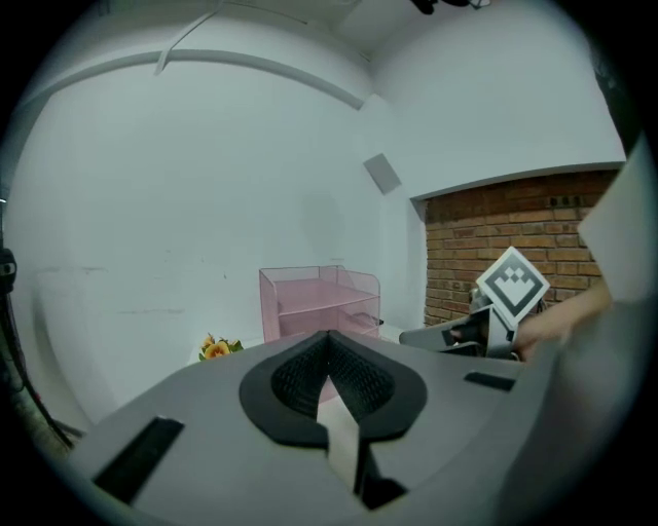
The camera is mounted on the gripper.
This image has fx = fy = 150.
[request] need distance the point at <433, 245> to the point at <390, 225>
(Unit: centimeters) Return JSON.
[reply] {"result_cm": 28.5}
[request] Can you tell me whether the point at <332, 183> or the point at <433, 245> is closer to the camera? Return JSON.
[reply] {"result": "point at <332, 183>"}
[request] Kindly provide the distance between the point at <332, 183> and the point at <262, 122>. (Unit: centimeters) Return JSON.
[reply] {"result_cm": 42.1}
